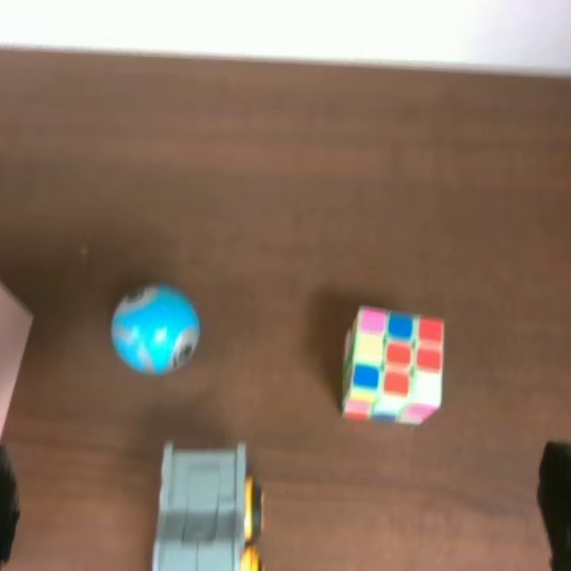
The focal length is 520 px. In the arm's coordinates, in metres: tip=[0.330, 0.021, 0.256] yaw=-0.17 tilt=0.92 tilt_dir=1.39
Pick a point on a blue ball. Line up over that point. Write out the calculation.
Blue ball: at (157, 325)
Where the gripper would land: (262, 532)
Gap right in the image ≈ -0.069 m
Gap up in the image ≈ 0.119 m
Image right, in the arm's axes = (cos(yaw), sin(yaw)) = (cos(-0.17), sin(-0.17)) = (0.986, -0.169)
Image up, in the arm's axes = (-sin(yaw), cos(yaw)) = (0.169, 0.986)
Move = gap right × image right + gap up × image up = -0.069 × (0.986, -0.169) + 0.119 × (0.169, 0.986) = (-0.048, 0.129) m
New position = tip + move = (0.330, 0.021) + (-0.048, 0.129) = (0.282, 0.150) m
Distance to move = √((-0.048)² + 0.129²) = 0.138 m
Lined up before the move (within 0.02 m)? 0.138 ≥ 0.02, so no
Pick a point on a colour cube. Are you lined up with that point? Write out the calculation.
Colour cube: at (392, 340)
Where the gripper would land: (262, 532)
Gap right in the image ≈ 0.082 m
Gap up in the image ≈ 0.109 m
Image right, in the arm's axes = (cos(yaw), sin(yaw)) = (cos(-0.17), sin(-0.17)) = (0.986, -0.169)
Image up, in the arm's axes = (-sin(yaw), cos(yaw)) = (0.169, 0.986)
Move = gap right × image right + gap up × image up = 0.082 × (0.986, -0.169) + 0.109 × (0.169, 0.986) = (0.099, 0.094) m
New position = tip + move = (0.330, 0.021) + (0.099, 0.094) = (0.429, 0.115) m
Distance to move = √(0.099² + 0.094²) = 0.137 m
Lined up (within 0.02 m)? 0.137 ≥ 0.02, so no
